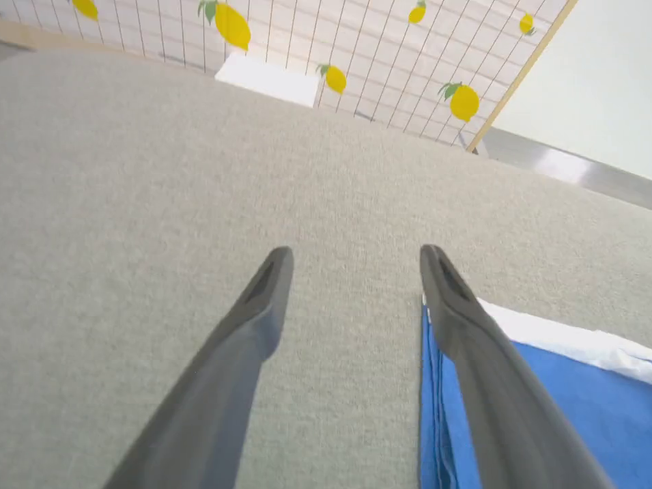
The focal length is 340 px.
the depth at point (474, 248)? I need it in centimeters. Answer: Maybe 28.6 centimeters.
In this picture, how far from the camera is the blue cloth seen at (591, 416)? I need it in centimeters. Answer: 20.8 centimeters from the camera.
Which is farther away in this picture, point (196, 257) or point (160, 175)? Answer: point (160, 175)
